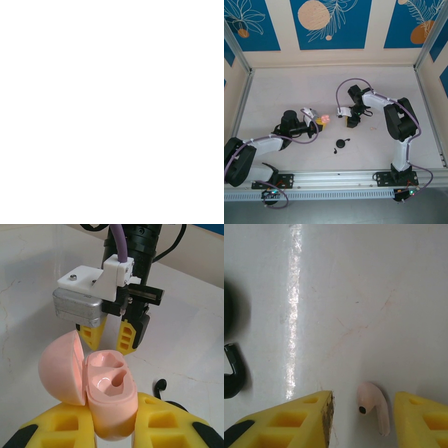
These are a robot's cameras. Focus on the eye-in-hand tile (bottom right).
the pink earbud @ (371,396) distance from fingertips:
14 mm.
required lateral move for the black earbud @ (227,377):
Left.
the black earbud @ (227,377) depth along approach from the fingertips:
23 mm.
